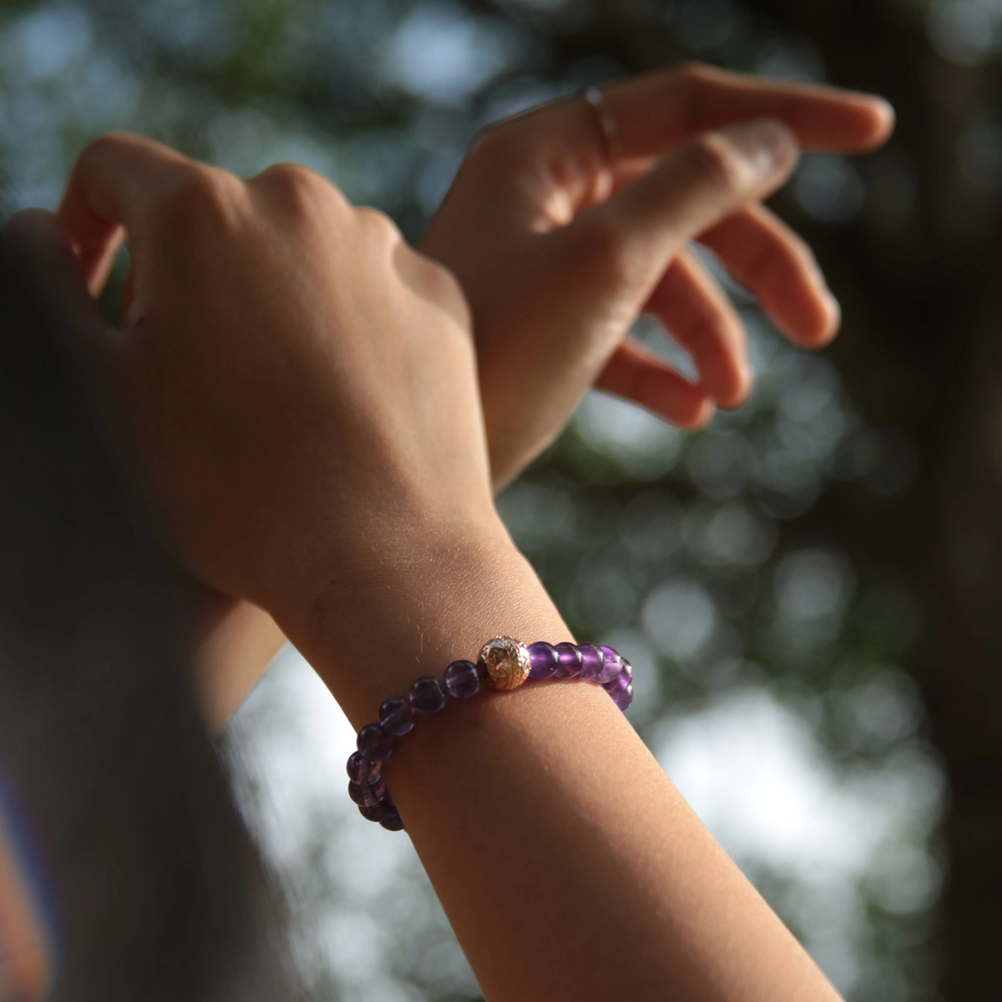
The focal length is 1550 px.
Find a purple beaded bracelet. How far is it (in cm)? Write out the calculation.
Pixel: (466, 684)
Edge pixels: (348, 767), (610, 648)
Size in pixels = √((610 - 348)² + (767 - 648)²) = 288 px
Physical size ≈ 6.3 cm
Distance from the camera = focal length · physical size / size in pixels = 1550 · 6.3 / 288 = 33.9 cm
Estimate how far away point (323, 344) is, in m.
0.390
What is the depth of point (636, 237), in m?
0.474
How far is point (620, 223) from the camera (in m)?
0.473
